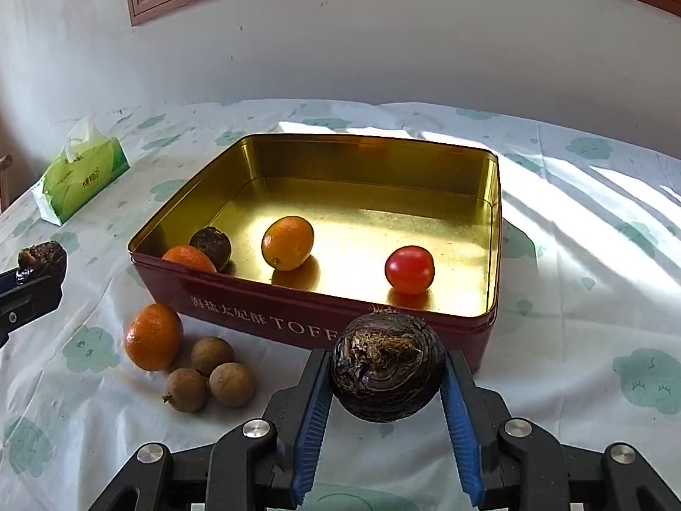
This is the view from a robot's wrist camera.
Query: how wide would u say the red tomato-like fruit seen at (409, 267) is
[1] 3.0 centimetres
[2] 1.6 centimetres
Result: 1
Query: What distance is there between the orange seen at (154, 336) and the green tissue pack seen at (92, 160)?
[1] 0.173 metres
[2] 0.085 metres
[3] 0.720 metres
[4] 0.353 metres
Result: 4
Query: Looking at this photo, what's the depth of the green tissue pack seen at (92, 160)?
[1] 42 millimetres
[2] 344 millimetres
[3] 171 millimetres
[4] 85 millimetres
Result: 2
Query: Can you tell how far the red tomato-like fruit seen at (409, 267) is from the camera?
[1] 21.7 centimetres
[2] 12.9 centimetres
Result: 1
